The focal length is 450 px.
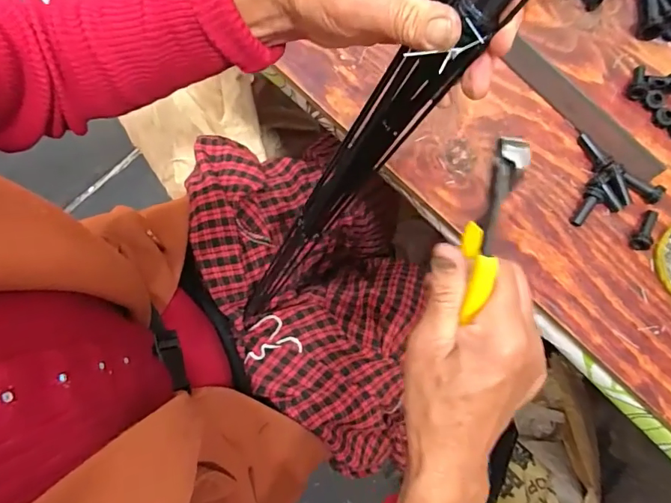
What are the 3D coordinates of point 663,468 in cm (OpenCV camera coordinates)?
(75.1, 49.7, 103.7)

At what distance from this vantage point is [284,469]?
19.14 inches

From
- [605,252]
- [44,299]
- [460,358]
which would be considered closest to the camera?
[44,299]

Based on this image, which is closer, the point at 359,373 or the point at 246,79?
the point at 359,373

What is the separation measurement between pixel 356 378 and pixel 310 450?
3.66 inches

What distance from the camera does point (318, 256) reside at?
0.631 meters

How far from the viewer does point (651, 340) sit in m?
0.396

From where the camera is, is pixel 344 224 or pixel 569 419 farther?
pixel 569 419

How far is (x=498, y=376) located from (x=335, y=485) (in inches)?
37.03

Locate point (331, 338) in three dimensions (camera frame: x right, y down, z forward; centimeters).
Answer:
(-0.4, 10.2, 53.3)

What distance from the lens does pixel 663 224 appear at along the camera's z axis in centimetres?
41.2

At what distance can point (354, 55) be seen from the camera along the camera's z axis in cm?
44.6

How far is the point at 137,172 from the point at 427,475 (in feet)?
3.918

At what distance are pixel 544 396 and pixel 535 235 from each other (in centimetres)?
72.4

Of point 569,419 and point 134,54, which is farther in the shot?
point 569,419

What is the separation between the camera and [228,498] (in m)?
0.411

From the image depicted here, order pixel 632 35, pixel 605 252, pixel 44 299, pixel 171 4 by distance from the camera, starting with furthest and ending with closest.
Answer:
pixel 632 35, pixel 605 252, pixel 171 4, pixel 44 299

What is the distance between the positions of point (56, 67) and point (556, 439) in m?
1.150

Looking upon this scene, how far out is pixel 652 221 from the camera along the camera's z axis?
0.412 m

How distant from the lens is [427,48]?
0.763 feet

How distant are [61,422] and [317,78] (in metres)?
0.354

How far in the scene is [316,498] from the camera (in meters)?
1.041

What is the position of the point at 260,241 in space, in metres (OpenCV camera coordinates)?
(-0.091, -0.013, 0.550)
